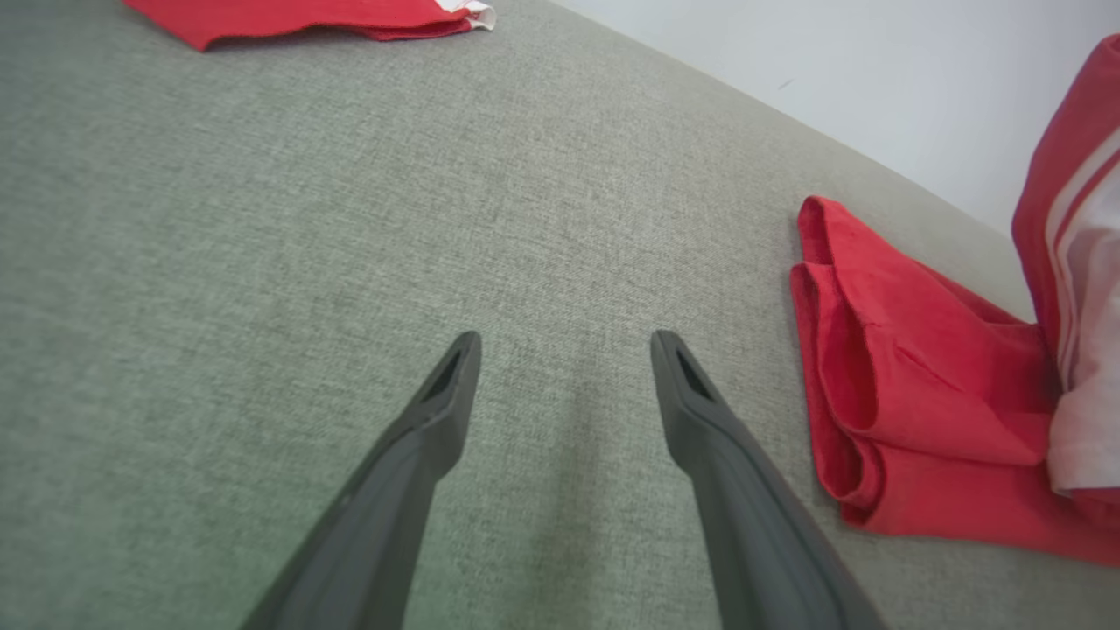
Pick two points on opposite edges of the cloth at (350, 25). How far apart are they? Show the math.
Physical span ≈ 14.2 cm
Edges: (160, 25), (493, 25)
Apparent span = 493 − 160 = 333 px
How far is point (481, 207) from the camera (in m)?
0.143
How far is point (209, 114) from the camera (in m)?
0.125
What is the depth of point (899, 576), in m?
0.133
